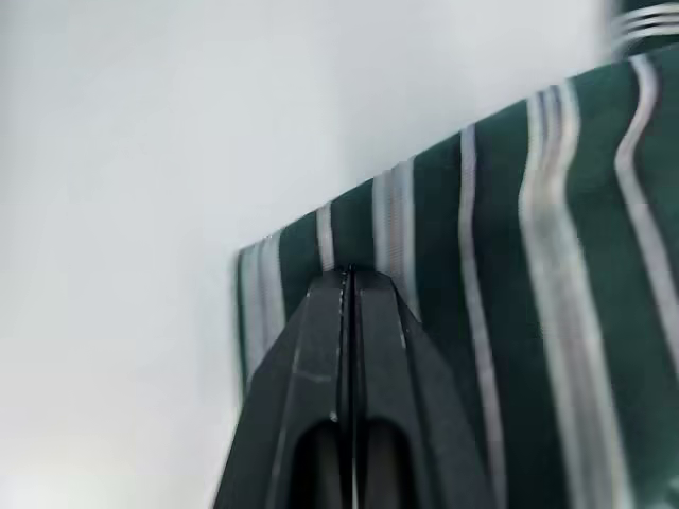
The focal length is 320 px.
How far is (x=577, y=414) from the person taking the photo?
7.0 centimetres

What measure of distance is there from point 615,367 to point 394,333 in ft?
0.162

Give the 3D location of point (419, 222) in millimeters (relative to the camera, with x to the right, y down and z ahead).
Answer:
(21, -13, 89)

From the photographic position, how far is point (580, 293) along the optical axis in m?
0.074

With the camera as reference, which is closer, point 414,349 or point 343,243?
point 414,349

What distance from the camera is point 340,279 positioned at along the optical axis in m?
0.085

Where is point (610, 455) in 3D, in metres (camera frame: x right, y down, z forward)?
(0.056, 0.039, 0.067)

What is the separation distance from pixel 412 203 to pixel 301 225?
0.116 ft

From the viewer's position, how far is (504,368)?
0.256ft

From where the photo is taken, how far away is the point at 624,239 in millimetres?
72

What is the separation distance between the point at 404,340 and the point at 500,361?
32 millimetres

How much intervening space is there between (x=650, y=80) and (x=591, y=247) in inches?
1.55

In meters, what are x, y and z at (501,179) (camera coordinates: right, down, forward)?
(0.040, -0.022, 0.081)

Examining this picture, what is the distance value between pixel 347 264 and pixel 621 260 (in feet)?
0.213

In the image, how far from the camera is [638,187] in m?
0.071

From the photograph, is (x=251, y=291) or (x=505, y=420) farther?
(x=251, y=291)

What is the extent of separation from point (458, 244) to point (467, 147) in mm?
26

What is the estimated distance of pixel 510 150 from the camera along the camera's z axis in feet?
0.265

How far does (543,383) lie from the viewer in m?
0.073

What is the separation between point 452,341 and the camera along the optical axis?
8.5cm
